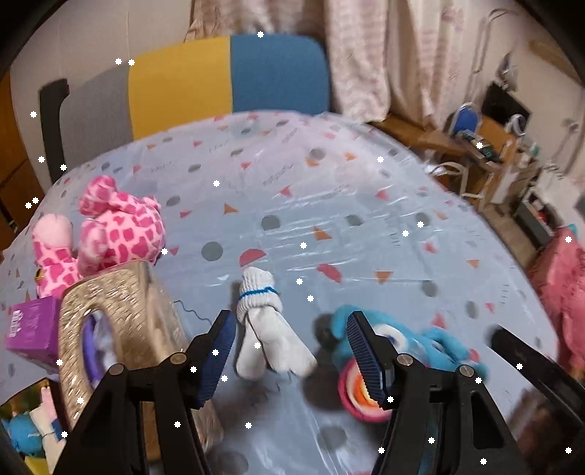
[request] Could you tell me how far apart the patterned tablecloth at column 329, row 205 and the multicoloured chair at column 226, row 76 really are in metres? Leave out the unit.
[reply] 0.614
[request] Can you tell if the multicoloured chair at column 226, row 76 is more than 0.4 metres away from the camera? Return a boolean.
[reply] true
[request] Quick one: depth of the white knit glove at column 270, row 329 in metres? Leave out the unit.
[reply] 0.214
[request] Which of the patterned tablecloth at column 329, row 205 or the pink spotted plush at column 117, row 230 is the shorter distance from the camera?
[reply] pink spotted plush
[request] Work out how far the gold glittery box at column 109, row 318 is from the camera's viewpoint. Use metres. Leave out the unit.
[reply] 0.125
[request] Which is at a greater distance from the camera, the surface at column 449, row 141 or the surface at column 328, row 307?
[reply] surface at column 449, row 141
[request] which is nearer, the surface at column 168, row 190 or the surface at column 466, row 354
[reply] surface at column 466, row 354
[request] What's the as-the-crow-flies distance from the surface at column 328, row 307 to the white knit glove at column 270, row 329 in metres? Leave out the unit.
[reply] 0.084
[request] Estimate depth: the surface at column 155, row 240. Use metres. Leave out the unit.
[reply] 0.234
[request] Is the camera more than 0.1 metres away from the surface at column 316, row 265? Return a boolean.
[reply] true
